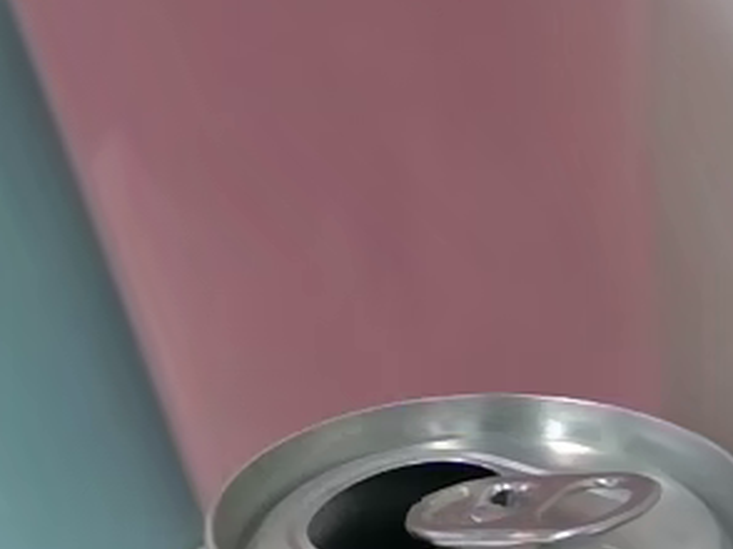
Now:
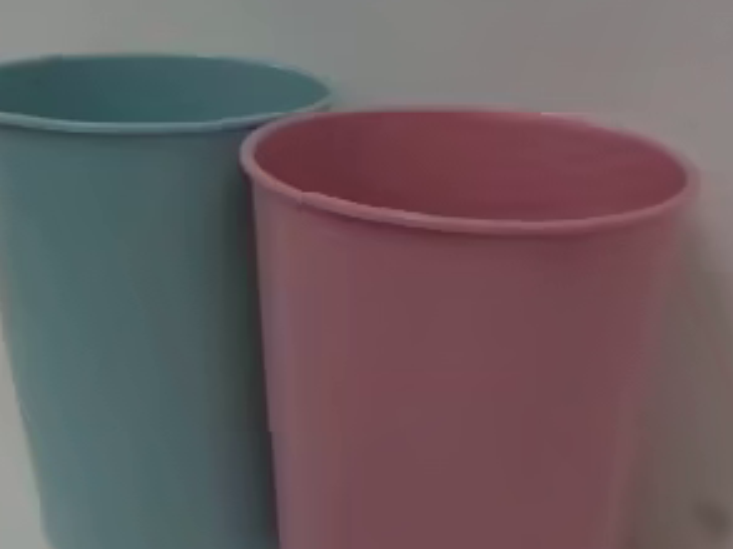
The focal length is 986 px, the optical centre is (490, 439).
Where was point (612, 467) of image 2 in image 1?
[605, 267]
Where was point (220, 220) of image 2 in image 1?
[3, 61]
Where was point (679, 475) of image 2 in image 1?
[710, 301]
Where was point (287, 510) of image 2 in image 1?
[177, 436]
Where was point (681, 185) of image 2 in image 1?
out of view
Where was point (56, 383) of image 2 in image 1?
out of view
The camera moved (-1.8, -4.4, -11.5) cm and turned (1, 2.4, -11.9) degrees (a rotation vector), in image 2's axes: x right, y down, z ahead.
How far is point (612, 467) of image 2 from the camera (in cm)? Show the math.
In image 1: (605, 267)
Lens distortion: small
Corrected for the turn = (605, 267) rotated by (-1, -2.4, 11.9) degrees = (594, 308)
Shift in y = 308 - 467 = -159 px
Pixels from centre = 308 - 439 = -131 px
Depth = (focal length × move down - pixels from centre × move ahead) / shift = (986 × (-4.4) - (-131) × (-11.5)) / (-159) = (-4338.4 - 1506.5) / (-159) = -5844.9 / (-159) = 36.8 cm
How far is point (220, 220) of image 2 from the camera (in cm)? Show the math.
In image 1: (3, 61)
Lens distortion: too large to triangulate
Depth ≈ 38.7 cm
